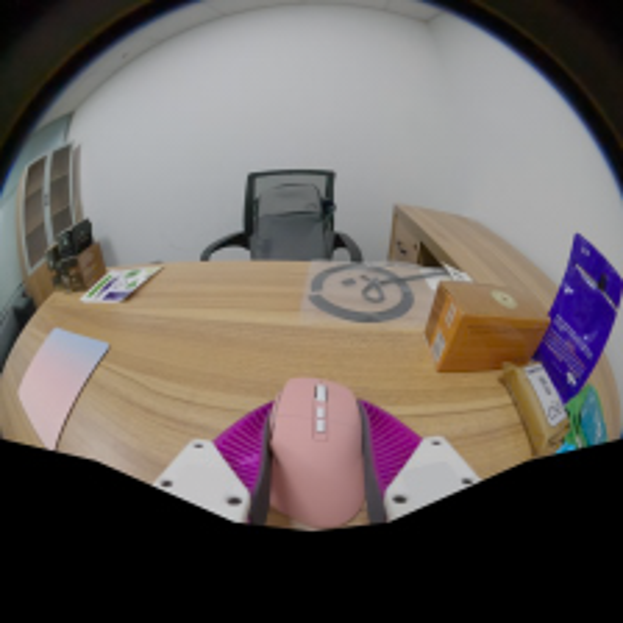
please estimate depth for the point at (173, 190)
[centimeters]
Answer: The point at (173, 190) is at a depth of 139.2 cm.
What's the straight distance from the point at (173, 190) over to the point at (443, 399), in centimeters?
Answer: As the crow flies, the point at (173, 190) to the point at (443, 399) is 190.1 cm.
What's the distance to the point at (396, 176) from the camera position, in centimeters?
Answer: The distance from the camera to the point at (396, 176) is 127.4 cm.
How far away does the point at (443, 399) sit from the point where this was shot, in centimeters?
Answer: The point at (443, 399) is at a depth of 20.0 cm.
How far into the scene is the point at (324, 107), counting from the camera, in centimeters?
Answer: The estimated depth of the point at (324, 107) from the camera is 105.7 cm.
